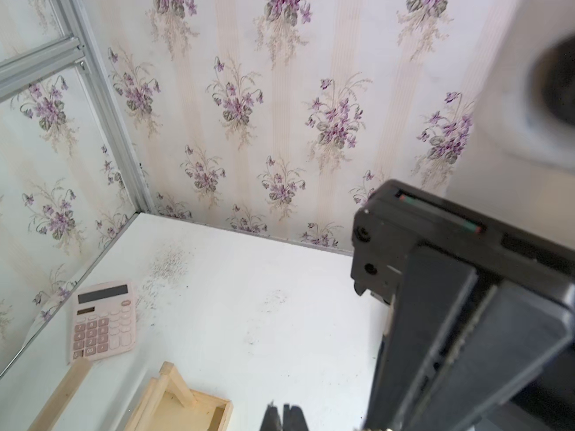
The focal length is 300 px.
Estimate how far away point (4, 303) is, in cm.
56.5
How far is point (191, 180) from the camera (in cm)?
80.8
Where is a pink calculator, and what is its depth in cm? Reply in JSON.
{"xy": [103, 303], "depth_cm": 62.0}
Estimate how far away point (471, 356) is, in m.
0.083
